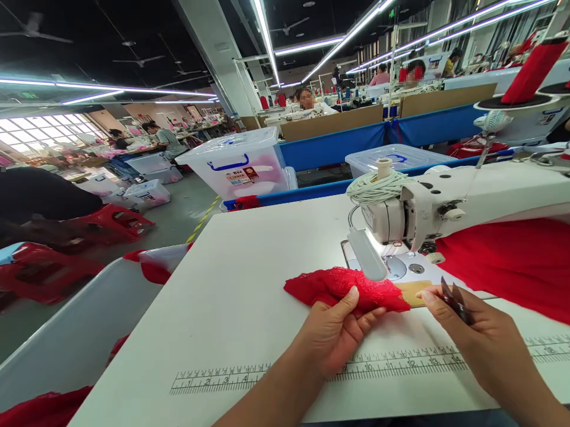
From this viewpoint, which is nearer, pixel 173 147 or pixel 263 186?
pixel 263 186

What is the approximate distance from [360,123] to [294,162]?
0.679 meters

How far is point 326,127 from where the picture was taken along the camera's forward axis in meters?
1.384

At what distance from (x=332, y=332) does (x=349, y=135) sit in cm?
168.2

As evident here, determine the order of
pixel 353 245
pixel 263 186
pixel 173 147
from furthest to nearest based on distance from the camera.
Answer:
pixel 173 147
pixel 263 186
pixel 353 245

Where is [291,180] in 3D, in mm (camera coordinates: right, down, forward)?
(41, -251, 1077)

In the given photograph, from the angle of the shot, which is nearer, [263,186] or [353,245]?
[353,245]

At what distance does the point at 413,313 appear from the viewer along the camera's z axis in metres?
0.244

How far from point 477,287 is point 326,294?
0.230 m

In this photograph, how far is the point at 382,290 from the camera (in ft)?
0.743

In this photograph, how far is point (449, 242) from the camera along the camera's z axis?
28.4 centimetres

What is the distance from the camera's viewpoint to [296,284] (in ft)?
1.064

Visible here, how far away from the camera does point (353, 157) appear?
3.906 ft

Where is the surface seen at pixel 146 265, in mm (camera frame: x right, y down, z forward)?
(-563, 285, 887)

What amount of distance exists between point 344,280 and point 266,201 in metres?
0.504

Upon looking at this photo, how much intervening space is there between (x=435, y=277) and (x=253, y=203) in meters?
0.611

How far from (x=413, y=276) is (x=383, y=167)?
262 mm

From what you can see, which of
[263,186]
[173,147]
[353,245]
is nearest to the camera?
[353,245]

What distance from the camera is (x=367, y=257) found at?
0.699 ft

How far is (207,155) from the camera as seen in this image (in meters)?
0.776

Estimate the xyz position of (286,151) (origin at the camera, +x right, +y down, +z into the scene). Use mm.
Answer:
(19, -674, 1536)

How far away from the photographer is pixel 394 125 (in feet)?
4.675
